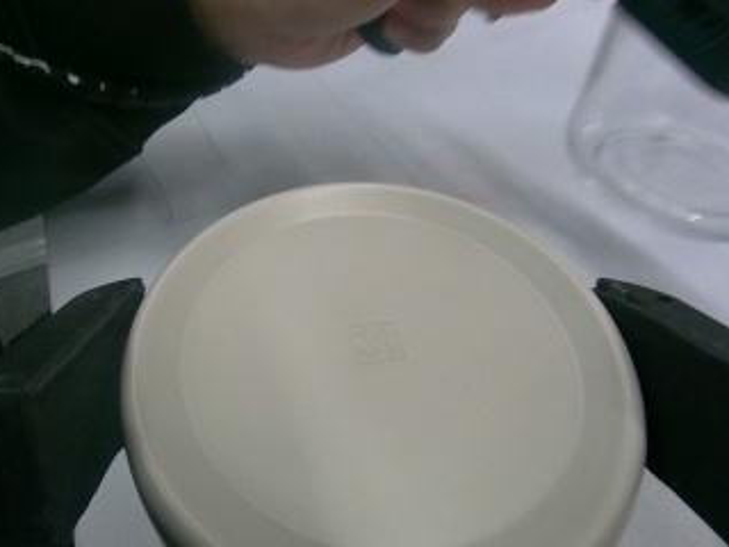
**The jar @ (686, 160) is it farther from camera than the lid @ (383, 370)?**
yes

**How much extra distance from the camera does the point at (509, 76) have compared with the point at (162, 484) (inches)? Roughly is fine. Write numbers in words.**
twelve inches

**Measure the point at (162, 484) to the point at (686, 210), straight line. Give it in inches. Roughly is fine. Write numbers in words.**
eleven inches

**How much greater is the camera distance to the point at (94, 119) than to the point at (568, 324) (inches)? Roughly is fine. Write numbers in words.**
five inches

